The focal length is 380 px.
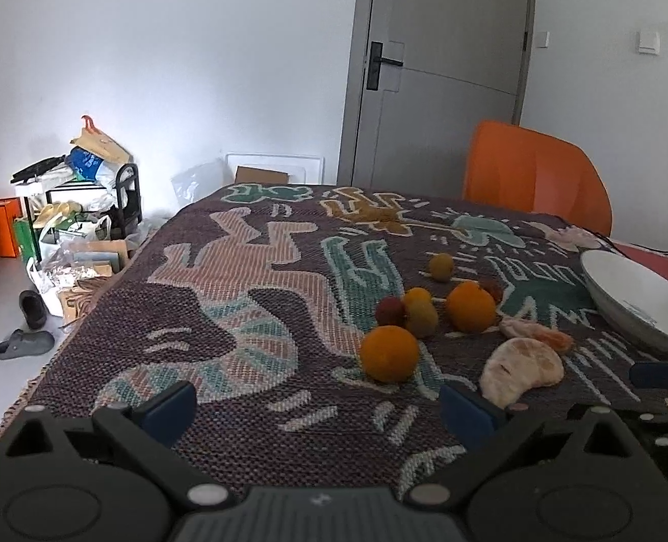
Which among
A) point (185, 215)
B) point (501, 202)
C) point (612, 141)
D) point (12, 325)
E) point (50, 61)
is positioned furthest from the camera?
point (50, 61)

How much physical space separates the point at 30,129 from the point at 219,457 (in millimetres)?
2289

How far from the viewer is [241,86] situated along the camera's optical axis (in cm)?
156.4

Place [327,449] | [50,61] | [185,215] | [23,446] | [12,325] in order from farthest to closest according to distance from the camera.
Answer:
1. [50,61]
2. [12,325]
3. [185,215]
4. [327,449]
5. [23,446]

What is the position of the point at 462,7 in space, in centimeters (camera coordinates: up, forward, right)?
(126.8, 141.2, 62.2)

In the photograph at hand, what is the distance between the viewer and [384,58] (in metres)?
1.532

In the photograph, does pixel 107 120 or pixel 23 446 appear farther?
pixel 107 120

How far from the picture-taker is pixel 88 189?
1495 millimetres

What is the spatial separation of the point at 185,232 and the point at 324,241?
0.513 ft

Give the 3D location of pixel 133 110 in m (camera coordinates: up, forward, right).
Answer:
(0.805, 1.556, -0.969)

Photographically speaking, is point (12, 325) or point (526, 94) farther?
point (526, 94)

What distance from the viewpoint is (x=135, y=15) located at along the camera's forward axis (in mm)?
1324

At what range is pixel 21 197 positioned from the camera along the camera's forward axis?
1540mm

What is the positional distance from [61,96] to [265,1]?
1.154 meters

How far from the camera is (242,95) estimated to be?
1585mm

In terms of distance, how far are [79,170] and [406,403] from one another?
1.810 meters

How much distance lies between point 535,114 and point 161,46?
5.896ft

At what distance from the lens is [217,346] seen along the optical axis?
24.8cm

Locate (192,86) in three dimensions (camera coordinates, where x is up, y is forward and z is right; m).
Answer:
(0.876, 1.539, -0.650)

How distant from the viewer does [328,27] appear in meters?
1.457

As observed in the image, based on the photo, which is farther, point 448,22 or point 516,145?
point 448,22

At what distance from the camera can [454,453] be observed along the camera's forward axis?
183mm

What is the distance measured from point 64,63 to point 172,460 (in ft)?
7.198
